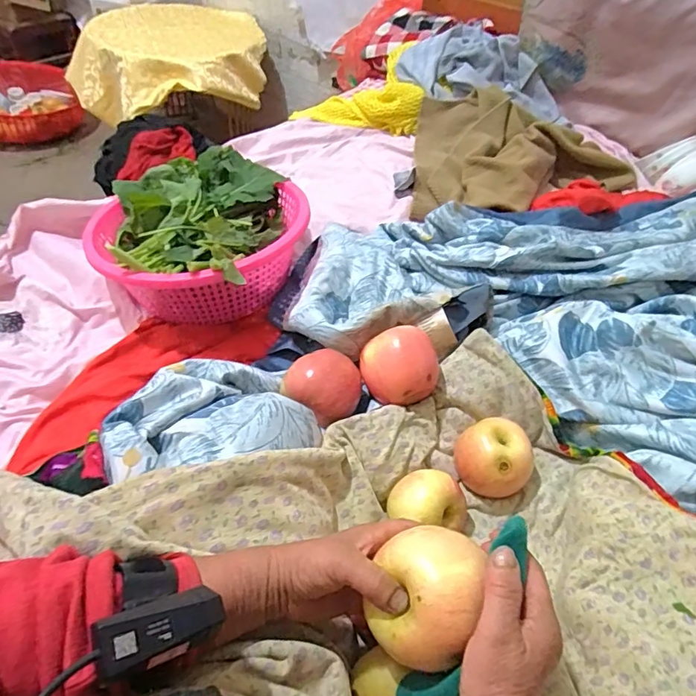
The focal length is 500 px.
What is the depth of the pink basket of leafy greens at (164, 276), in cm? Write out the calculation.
Opposite edges: (83, 235), (304, 235)
Real size: about 32.8 cm
Size in pixels = 304 - 83 = 221 px
Distance = focal length * real size / size in pixels = 500 * 32.8 / 221 = 74.2 cm
